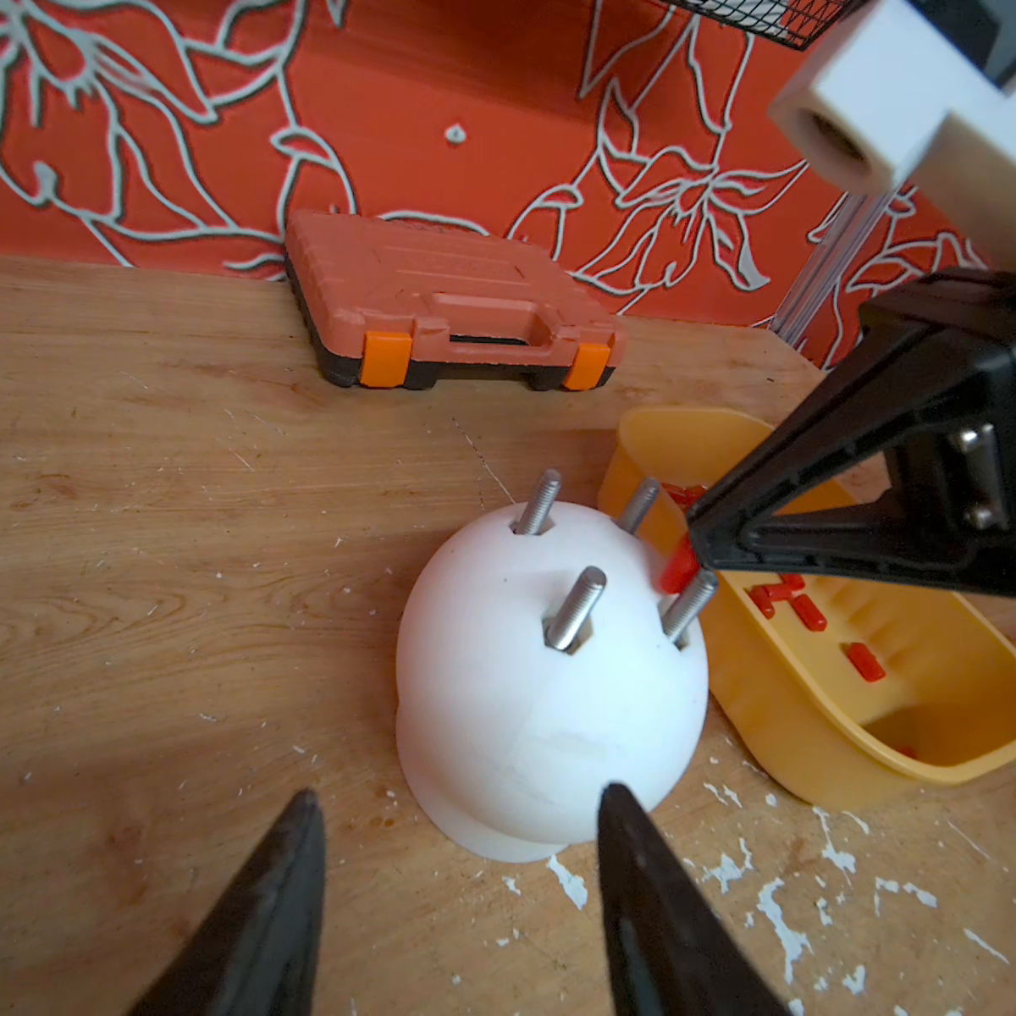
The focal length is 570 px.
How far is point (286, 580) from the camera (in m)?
0.291
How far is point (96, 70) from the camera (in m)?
0.405
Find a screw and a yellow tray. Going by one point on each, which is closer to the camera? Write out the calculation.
Screw: at (560, 629), depth ≈ 16.8 cm
Yellow tray: at (831, 731), depth ≈ 24.6 cm
Compare the depths: 16.8 < 24.6
Closer: screw
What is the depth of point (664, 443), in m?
0.410
